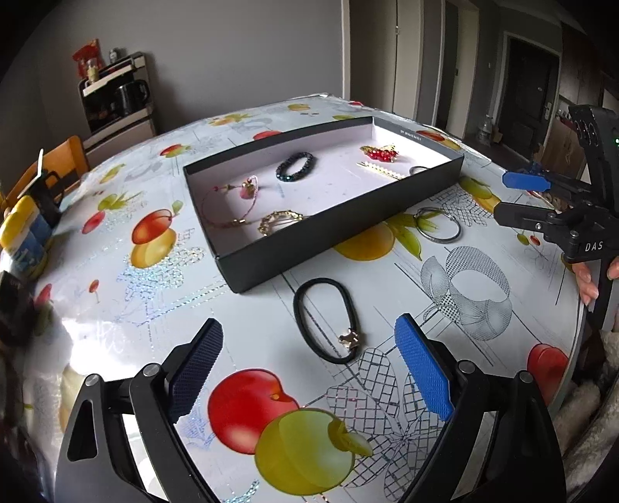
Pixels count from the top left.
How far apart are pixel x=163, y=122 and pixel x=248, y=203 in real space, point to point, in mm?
1296 millimetres
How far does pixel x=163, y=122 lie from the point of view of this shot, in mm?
1005 millimetres
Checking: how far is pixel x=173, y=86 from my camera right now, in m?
0.901 metres
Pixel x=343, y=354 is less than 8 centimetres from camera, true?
no
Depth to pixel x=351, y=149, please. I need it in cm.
31.4 centimetres
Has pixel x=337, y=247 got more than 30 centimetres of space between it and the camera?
no
